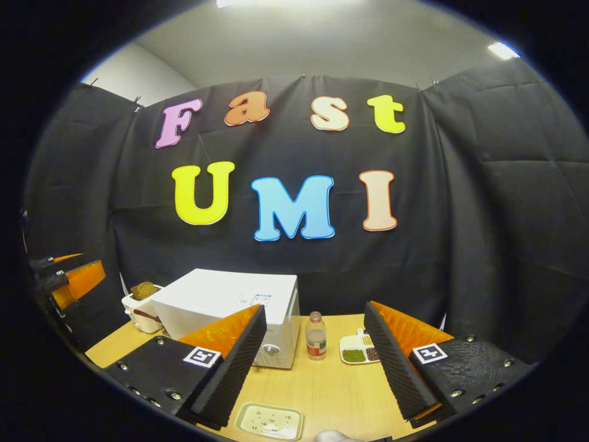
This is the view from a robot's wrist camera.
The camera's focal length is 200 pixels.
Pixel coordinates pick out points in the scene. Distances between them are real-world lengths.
Query: distance from the spot at pixel (x=376, y=107) to the spot at pixel (x=232, y=148)?
Result: Approximately 75.5 centimeters.
Query: Say which is nearer to the lens: the spot at pixel (x=455, y=249) or the spot at pixel (x=232, y=148).
Result: The spot at pixel (x=455, y=249).
Query: Distance to the spot at pixel (x=437, y=296) exceeds distance to the spot at pixel (x=346, y=368) by how much?
Result: Approximately 35.1 centimeters.
Query: Distance, the spot at pixel (x=346, y=368) to the spot at pixel (x=354, y=168)?
Result: Approximately 86.0 centimeters.
Query: Based on this photo, what's the distance between the spot at pixel (x=237, y=163) and the spot at pixel (x=455, y=249)?
Result: Approximately 105.5 centimeters.
Query: distance from camera to the spot at pixel (x=237, y=163)?
Result: Approximately 83.4 centimeters.
